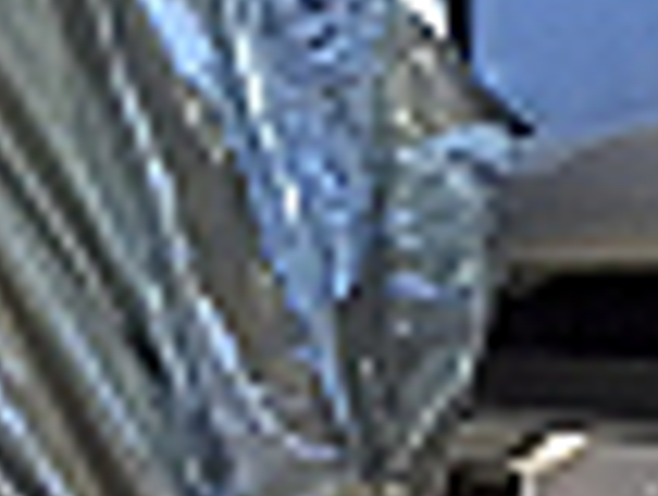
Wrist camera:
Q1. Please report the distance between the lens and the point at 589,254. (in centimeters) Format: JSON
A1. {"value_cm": 24.4}

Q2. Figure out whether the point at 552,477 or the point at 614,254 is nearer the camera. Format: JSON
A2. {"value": "point at 614,254"}

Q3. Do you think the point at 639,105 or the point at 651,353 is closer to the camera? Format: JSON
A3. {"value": "point at 651,353"}

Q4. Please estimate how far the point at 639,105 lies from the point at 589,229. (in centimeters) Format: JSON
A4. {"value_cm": 40.5}

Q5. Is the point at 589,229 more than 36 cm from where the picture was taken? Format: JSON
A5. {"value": false}

